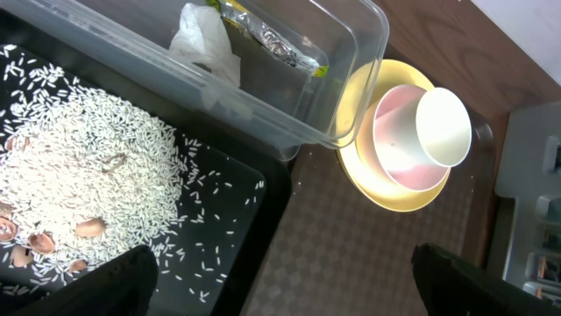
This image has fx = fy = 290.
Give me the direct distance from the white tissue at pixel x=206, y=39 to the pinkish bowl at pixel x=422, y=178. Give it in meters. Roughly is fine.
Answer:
The real-world distance between the white tissue at pixel x=206, y=39 and the pinkish bowl at pixel x=422, y=178 is approximately 0.26 meters.
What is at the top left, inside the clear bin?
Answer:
It is a crumpled white tissue, next to a shiny wrapper.
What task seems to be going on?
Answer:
Possibly sorting or clearing up items
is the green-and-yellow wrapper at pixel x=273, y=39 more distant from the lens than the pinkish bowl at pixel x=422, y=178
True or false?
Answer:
False
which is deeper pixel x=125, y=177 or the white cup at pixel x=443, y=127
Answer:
Between pixel x=125, y=177 and the white cup at pixel x=443, y=127, the greater distance from the camera belongs to the white cup at pixel x=443, y=127.
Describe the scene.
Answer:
A black tray on the left holds scattered white rice-like grains and some brownish shell-like pieces. Above it is a clear plastic bin with a crumpled tissue and a wrapper, and to the right are a yellow plate with pink and white cups. Dark gripper fingers show at the bottom, and part of a grey container is at the right edge.
